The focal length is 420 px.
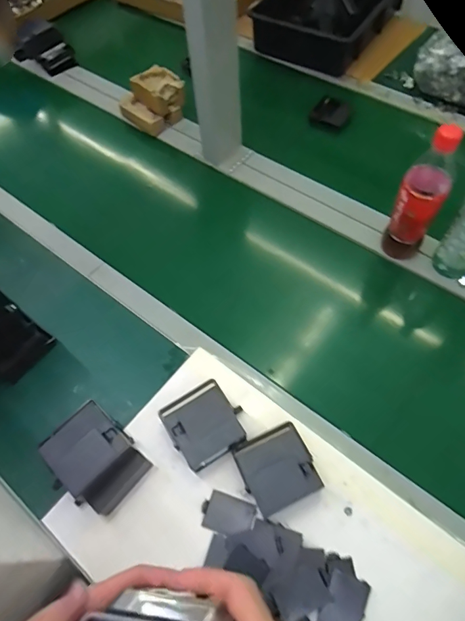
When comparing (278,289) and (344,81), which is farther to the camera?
(278,289)

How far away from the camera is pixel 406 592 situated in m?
0.48

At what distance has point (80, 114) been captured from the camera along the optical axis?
122.2 cm

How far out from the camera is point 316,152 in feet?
2.94

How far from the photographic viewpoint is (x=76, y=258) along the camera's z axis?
30.68 inches

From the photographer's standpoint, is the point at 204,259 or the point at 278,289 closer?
the point at 278,289

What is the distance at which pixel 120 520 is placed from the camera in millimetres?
552

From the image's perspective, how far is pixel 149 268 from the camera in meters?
1.96

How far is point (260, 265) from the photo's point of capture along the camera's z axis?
5.310 ft

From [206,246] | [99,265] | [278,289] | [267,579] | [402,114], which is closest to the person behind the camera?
[267,579]

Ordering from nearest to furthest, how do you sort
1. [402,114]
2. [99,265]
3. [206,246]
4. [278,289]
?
1. [99,265]
2. [402,114]
3. [278,289]
4. [206,246]

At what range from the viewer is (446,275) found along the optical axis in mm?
681

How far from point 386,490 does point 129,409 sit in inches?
14.56

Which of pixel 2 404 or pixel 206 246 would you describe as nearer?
pixel 2 404

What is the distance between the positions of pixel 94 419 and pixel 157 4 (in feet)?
3.91

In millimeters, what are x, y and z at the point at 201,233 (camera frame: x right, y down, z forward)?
(-132, -334, 1796)

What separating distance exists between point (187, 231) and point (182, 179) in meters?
0.34

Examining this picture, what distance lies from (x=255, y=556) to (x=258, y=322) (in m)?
1.28

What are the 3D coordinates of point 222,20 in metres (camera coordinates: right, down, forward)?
(-0.015, -0.448, 0.639)

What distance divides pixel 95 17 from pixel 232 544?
140.5 cm

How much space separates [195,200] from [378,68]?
854mm

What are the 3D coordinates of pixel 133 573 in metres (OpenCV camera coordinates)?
(-0.082, 0.218, 0.349)

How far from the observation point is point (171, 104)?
0.90 meters
